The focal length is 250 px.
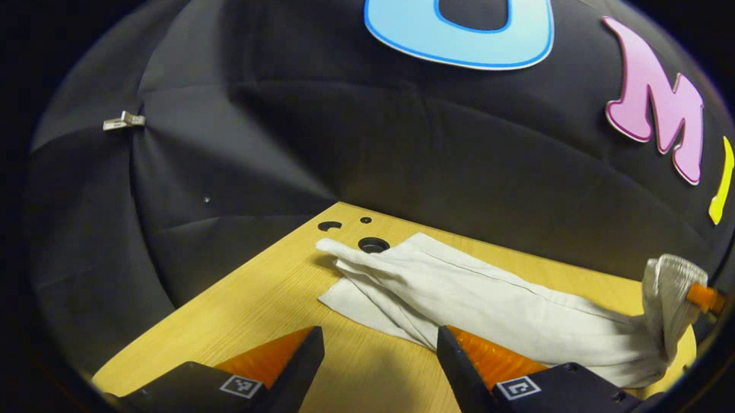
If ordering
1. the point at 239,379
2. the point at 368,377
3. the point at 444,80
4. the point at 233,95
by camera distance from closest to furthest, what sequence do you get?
the point at 239,379, the point at 368,377, the point at 444,80, the point at 233,95

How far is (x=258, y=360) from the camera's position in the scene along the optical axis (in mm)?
89

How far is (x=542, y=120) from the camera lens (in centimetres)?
26.4

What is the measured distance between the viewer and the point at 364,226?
1.470ft

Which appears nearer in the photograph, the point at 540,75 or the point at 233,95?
the point at 540,75

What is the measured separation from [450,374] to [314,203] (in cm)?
46.9

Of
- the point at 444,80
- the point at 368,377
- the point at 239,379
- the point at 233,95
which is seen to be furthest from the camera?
the point at 233,95

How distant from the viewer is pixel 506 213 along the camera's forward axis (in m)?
0.375

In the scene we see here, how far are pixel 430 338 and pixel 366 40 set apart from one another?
46.4 cm

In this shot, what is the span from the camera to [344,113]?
1.261 ft

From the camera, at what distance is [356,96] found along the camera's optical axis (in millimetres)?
359

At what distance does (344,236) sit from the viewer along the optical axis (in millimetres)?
410

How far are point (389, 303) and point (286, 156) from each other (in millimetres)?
377

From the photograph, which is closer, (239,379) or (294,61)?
(239,379)

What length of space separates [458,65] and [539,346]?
0.431m

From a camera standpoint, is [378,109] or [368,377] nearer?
[368,377]

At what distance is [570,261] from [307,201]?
0.583 metres

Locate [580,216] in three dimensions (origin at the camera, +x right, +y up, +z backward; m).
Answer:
(0.366, -0.012, -0.302)

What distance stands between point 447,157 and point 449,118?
0.073 meters

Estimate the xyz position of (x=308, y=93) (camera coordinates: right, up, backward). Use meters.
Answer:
(-0.106, 0.228, -0.379)

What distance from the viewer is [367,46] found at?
30.0cm

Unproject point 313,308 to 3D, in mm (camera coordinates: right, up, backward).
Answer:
(-64, -131, -251)

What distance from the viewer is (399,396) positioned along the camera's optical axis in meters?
0.153
